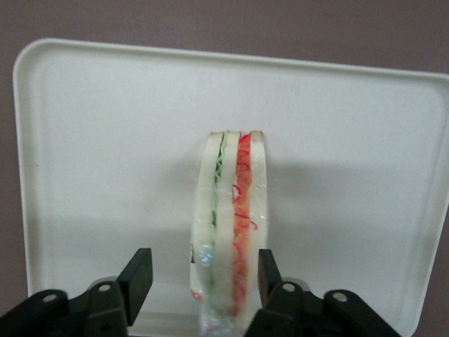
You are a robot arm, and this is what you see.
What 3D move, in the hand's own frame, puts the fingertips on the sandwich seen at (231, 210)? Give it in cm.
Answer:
right: 1.5cm, then up: 2.4cm, then forward: 2.0cm
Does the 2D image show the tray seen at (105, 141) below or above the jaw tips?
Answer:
above
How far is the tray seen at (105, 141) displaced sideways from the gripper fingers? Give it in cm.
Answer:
left: 9.3cm
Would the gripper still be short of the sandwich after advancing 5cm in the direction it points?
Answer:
no
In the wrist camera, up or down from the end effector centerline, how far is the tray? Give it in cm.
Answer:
up: 6.6cm
